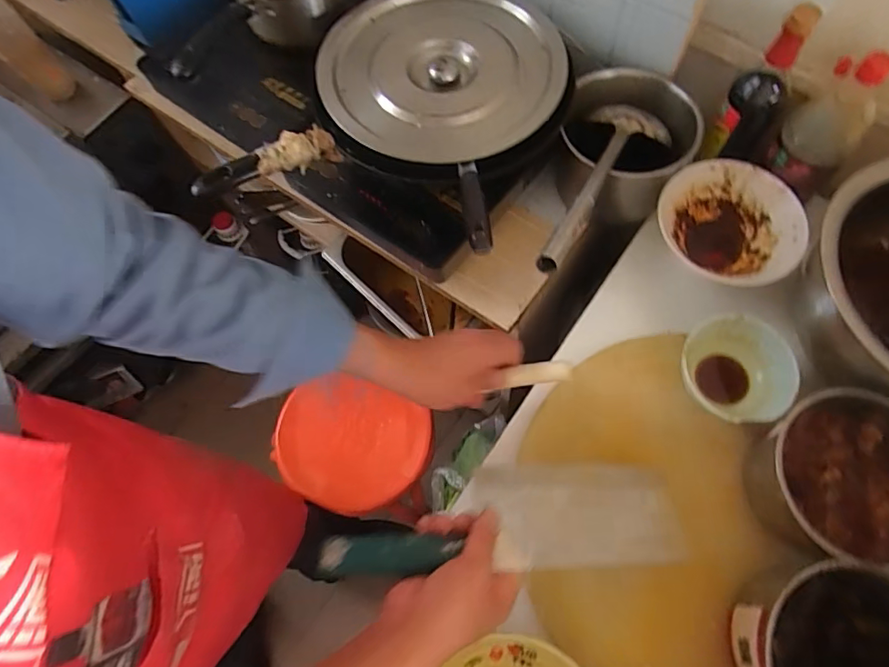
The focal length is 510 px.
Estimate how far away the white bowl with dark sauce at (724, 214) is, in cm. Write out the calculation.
Edge pixels: (657, 222), (808, 222)
Actual size ~ 19.5 cm
Size in the image = 808 - 657 = 151 px
Distance = focal length * actual size / size in the image = 510 * 19.5 / 151 = 65.9 cm
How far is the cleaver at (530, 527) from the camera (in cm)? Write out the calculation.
Edge pixels: (322, 543), (683, 534)
Actual size ~ 33.0 cm
Size in the image = sqrt((683 - 322)**2 + (543 - 534)**2) = 361 px
Distance = focal length * actual size / size in the image = 510 * 33.0 / 361 = 46.6 cm
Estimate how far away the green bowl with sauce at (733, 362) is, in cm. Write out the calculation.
Edge pixels: (681, 369), (800, 369)
Actual size ~ 13.2 cm
Size in the image = 800 - 681 = 119 px
Distance = focal length * actual size / size in the image = 510 * 13.2 / 119 = 56.6 cm
